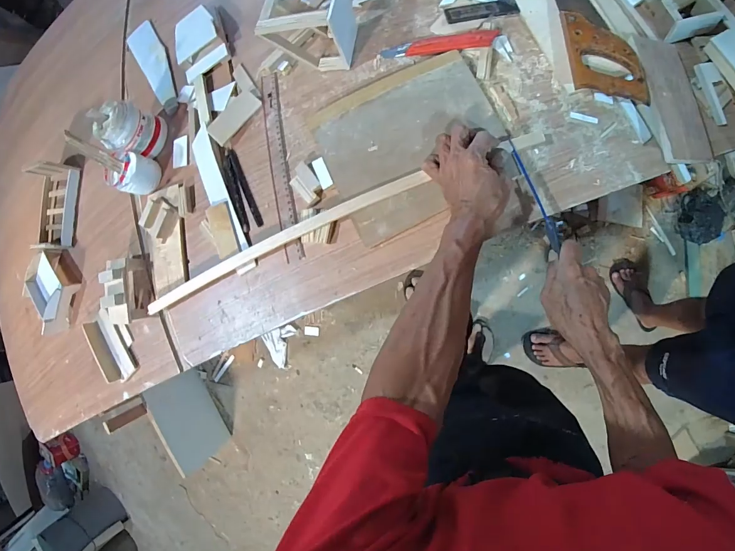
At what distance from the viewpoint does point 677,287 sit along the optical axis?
1104 mm

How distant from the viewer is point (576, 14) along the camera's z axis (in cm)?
40.4

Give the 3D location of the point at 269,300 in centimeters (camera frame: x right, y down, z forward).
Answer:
(-14.5, 3.4, 55.3)

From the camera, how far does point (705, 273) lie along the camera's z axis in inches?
40.89

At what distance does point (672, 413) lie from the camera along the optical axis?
3.637ft

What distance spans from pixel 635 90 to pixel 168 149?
2.426 ft

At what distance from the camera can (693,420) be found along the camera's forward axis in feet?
3.537

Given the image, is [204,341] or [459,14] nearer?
[459,14]

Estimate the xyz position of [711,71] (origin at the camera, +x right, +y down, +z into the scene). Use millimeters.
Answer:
(528, -356, 373)

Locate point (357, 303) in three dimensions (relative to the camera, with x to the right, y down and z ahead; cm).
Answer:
(-3.4, 9.3, 131.1)

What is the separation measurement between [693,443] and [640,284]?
2.721 feet

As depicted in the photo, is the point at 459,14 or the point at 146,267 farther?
the point at 146,267

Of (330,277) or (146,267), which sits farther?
(146,267)

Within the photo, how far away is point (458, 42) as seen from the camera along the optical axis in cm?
47.2

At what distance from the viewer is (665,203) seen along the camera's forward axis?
1.084 m

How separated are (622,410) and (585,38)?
497mm

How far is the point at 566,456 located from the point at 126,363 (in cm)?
72.3

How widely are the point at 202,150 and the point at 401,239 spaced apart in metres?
0.351

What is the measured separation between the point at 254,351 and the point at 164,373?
0.810 metres

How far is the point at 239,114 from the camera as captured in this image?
550mm

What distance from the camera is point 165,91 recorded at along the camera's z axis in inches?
23.44
